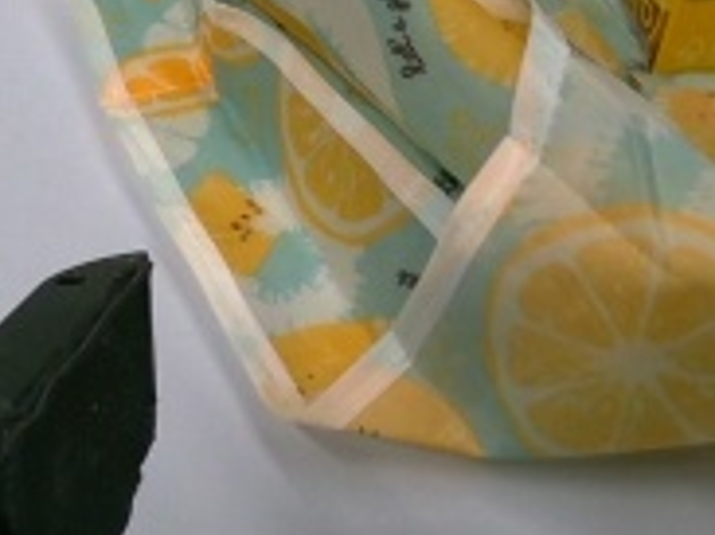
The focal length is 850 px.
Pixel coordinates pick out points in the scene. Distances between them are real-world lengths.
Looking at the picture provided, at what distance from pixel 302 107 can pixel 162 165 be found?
1.43 inches

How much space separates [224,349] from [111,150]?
64mm

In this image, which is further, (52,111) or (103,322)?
(52,111)

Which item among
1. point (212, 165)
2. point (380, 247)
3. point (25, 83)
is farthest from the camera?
point (25, 83)

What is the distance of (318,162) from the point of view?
18.6 centimetres

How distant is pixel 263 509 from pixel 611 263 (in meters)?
0.076

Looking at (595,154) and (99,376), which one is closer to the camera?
(99,376)

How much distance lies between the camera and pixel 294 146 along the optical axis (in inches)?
7.56

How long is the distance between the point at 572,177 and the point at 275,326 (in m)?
0.069

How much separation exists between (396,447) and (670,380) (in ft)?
0.173

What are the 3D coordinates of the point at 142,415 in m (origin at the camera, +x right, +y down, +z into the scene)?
(-0.023, 0.016, 0.093)

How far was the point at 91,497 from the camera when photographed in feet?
0.260

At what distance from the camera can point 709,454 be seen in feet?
0.519

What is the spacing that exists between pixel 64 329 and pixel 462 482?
0.321 ft

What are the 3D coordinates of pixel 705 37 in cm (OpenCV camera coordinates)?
(8.5, -5.7, 20.7)

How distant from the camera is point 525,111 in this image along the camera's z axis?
0.140 m

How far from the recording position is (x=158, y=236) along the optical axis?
0.190m

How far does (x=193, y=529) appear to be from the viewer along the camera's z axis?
0.506 ft

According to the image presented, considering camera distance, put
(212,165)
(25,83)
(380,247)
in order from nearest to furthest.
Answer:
(380,247) → (212,165) → (25,83)

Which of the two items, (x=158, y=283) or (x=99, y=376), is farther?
(x=158, y=283)

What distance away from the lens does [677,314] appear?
128 mm

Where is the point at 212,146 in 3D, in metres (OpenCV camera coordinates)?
(-0.035, -0.029, 0.203)

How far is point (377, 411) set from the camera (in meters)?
0.153
